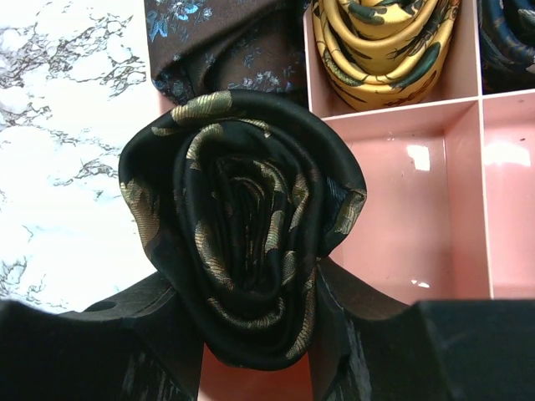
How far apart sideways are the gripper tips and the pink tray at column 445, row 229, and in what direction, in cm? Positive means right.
+10.1
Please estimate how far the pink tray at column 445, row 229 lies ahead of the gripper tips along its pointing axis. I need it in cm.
2.1
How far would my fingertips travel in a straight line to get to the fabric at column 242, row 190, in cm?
4.1
